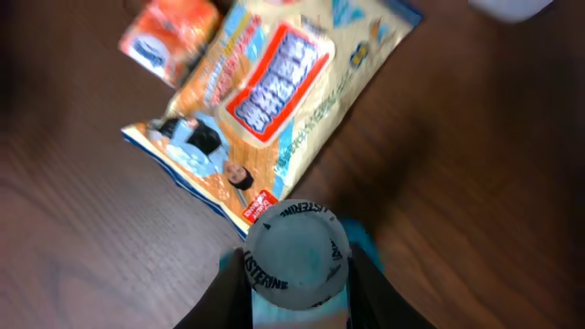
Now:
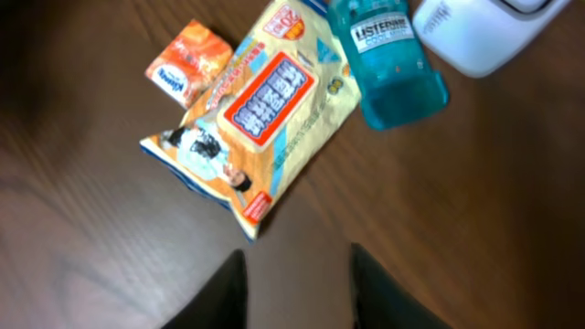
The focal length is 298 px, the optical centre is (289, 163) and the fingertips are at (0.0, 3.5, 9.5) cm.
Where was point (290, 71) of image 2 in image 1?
[296, 48]
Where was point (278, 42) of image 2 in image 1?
[277, 10]
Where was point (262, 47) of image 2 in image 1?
[258, 23]
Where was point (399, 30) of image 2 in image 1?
out of view
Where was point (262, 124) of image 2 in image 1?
[267, 118]
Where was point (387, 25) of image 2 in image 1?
out of view
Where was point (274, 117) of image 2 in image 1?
[281, 108]
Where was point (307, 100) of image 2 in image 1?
[320, 82]
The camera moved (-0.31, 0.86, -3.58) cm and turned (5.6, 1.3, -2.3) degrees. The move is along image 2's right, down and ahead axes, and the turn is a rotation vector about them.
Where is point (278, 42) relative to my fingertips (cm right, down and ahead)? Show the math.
Match in image 1: (277, 10)
Lens distortion: small
Without the rotation = (277, 10) rotated by (-5.6, -1.3, 2.3) degrees = (276, 45)
Parallax in y = 45 - 42 = 3 px, too small to triangulate
Estimated depth ≈ 27.1 cm
Right of the camera = (x - centre x) × depth / focal length = (278 - 289) × 27.1 / 298 = -1.0 cm
Down from the camera = (y - centre y) × depth / focal length = (42 - 163) × 27.1 / 298 = -11.0 cm
From the fingertips = (right, down, depth) - fingertips = (-1.0, -11.0, 27.1) - (0.0, 3.5, 9.5) = (-1.0, -14.5, 17.6) cm
Would the fingertips close on that exact spot? no
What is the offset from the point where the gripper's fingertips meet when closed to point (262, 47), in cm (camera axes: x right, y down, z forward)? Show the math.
Match in image 1: (258, 23)
Lens distortion: small
Without the rotation = (258, 23) rotated by (-5.6, -1.3, 2.3) degrees = (257, 56)
Parallax in y = 56 - 47 = 9 px, too small to triangulate
Estimated depth ≈ 26.8 cm
Right of the camera = (x - centre x) × depth / focal length = (262 - 289) × 26.8 / 298 = -2.4 cm
Down from the camera = (y - centre y) × depth / focal length = (47 - 163) × 26.8 / 298 = -10.4 cm
From the fingertips = (right, down, depth) - fingertips = (-2.4, -10.4, 26.8) - (0.0, 3.5, 9.5) = (-2.4, -13.9, 17.3) cm
Would the fingertips close on that exact spot? no
